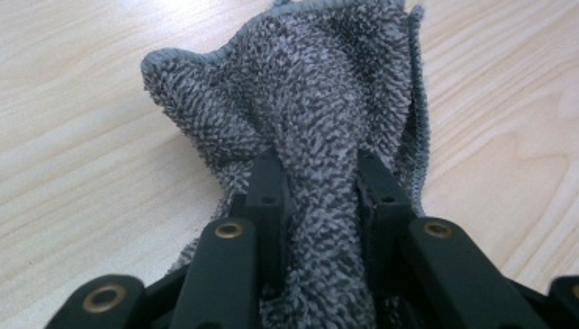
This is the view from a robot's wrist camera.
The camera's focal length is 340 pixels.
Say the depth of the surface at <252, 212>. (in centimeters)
7.6 cm.
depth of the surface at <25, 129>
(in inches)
5.5 in.
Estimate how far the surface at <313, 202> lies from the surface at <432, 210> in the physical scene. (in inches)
3.0 in.
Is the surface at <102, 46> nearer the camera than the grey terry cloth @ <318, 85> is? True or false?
False.
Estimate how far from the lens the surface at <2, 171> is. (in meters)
0.131 m.
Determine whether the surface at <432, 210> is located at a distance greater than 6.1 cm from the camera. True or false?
True.
